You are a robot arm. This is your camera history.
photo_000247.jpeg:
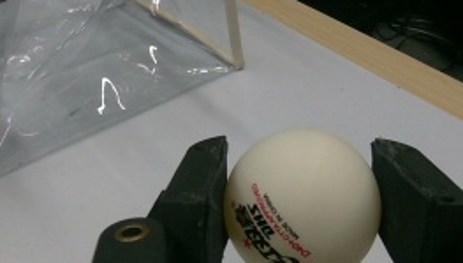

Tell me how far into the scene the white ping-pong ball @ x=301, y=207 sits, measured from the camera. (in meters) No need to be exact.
0.08
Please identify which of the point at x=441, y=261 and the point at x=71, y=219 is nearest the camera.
point at x=441, y=261
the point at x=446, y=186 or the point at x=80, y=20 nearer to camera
point at x=446, y=186
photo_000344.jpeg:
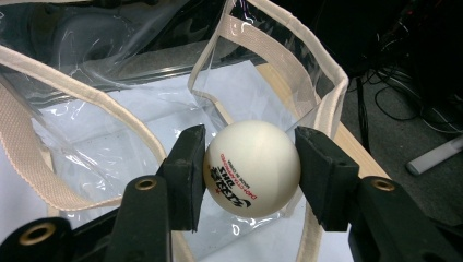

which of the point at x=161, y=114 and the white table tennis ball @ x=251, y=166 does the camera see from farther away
point at x=161, y=114
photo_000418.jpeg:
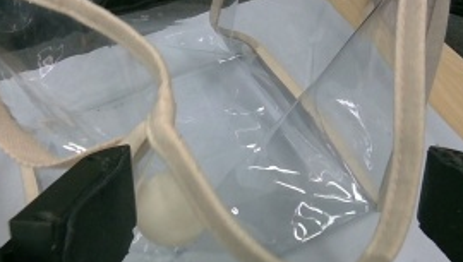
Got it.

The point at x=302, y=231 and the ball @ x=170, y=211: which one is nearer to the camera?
ball @ x=170, y=211
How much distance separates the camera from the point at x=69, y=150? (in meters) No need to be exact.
0.33
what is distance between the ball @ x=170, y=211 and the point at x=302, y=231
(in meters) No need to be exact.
0.13
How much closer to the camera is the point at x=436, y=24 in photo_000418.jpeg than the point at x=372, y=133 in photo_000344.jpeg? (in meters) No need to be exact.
1.10
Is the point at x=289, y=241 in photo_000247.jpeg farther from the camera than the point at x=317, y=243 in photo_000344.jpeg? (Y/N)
N
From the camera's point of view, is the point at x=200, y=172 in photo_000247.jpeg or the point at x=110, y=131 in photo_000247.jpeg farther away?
point at x=110, y=131 in photo_000247.jpeg
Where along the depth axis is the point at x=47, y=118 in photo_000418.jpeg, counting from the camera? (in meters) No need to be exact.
0.35
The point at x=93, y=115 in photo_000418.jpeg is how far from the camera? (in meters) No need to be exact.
0.35
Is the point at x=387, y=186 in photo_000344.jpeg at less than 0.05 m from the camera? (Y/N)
N
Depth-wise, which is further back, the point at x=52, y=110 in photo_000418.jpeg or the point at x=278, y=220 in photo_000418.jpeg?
point at x=52, y=110 in photo_000418.jpeg
